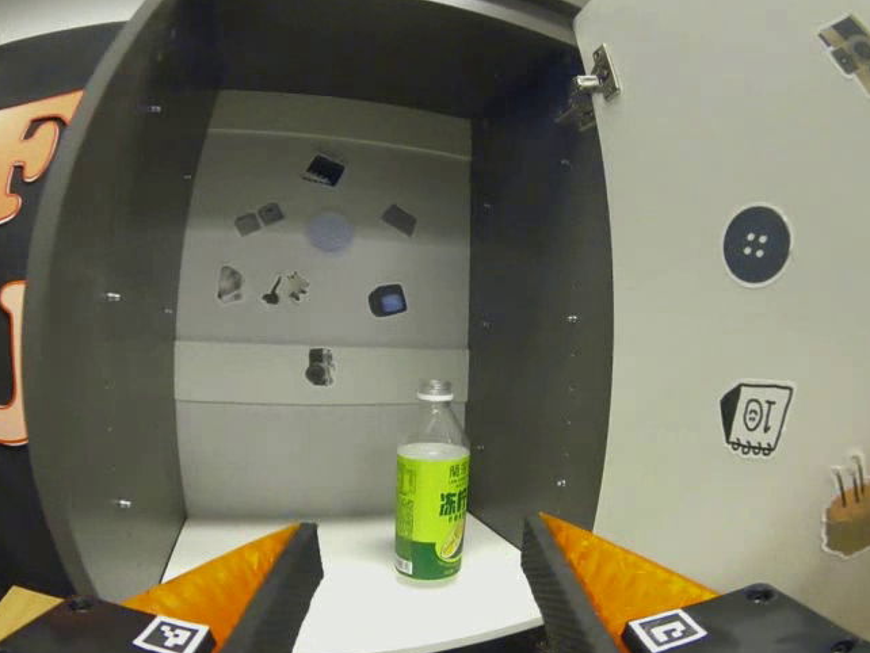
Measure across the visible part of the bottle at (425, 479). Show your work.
Actual size: about 5.9 cm
Edges: (395, 479), (467, 481)
Size in pixels = sqrt((467 - 395)^2 + (481 - 479)^2) = 72 px
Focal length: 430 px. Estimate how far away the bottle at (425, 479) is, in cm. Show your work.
Distance from the camera = focal length * actual size / size in pixels = 430 * 5.9 / 72 = 35.2 cm
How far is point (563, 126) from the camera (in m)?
0.363
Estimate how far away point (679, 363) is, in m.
0.238
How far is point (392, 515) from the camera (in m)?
0.504
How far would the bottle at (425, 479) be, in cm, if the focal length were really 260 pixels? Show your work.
Distance from the camera = focal length * actual size / size in pixels = 260 * 5.9 / 72 = 21.3 cm
